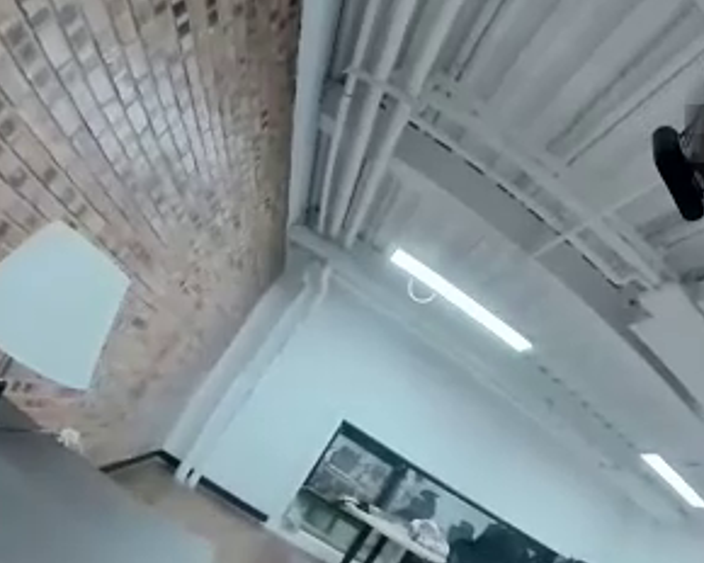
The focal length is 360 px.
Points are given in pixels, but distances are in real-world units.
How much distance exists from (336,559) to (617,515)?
358.1 centimetres

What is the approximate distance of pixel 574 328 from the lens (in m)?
2.76

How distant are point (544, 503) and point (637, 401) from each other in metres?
1.54

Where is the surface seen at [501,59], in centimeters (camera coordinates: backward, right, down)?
(-171.6, 71.6, -112.4)

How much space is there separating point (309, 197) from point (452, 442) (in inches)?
106.67

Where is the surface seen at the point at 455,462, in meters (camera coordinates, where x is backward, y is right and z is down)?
(-3.318, 1.071, 1.785)

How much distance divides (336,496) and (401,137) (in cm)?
308.4

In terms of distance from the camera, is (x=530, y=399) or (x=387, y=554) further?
(x=530, y=399)

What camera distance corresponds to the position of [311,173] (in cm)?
289.6

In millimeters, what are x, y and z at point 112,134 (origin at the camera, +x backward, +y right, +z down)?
(-955, -665, -452)

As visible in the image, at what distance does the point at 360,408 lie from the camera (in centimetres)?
335.5

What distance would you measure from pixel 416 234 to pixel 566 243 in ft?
4.00

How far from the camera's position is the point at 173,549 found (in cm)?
49.0

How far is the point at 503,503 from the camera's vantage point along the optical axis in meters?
3.21

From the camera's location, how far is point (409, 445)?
330.8 centimetres

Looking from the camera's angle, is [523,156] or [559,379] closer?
[523,156]

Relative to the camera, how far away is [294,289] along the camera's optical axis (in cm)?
377.7

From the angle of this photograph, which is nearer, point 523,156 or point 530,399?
point 523,156

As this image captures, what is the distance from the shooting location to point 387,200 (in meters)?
3.04

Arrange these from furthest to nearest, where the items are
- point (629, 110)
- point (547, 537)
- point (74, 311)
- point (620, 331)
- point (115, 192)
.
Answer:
point (547, 537) → point (620, 331) → point (629, 110) → point (115, 192) → point (74, 311)

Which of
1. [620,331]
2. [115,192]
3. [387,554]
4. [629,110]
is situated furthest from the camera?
[387,554]

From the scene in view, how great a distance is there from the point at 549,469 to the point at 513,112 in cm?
357.2

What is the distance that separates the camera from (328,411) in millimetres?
3290
